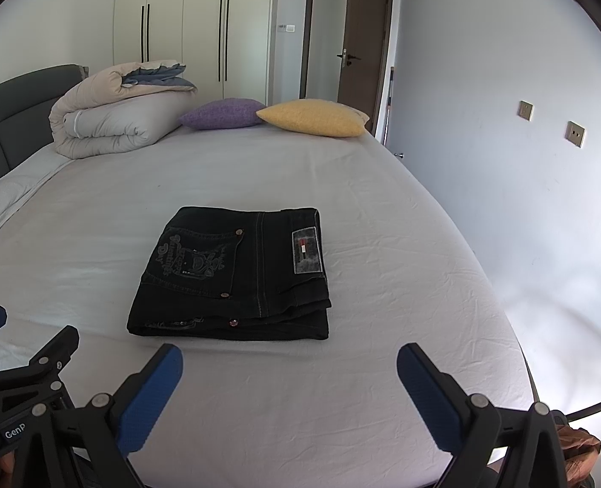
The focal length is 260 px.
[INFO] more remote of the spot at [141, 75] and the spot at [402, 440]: The spot at [141, 75]
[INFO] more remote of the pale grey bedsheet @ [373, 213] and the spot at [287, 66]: The spot at [287, 66]
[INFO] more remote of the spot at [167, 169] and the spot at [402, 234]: The spot at [167, 169]
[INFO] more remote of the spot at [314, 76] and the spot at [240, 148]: The spot at [314, 76]
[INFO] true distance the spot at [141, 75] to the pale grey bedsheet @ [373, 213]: 126 centimeters
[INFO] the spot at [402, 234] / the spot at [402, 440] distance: 34 centimeters
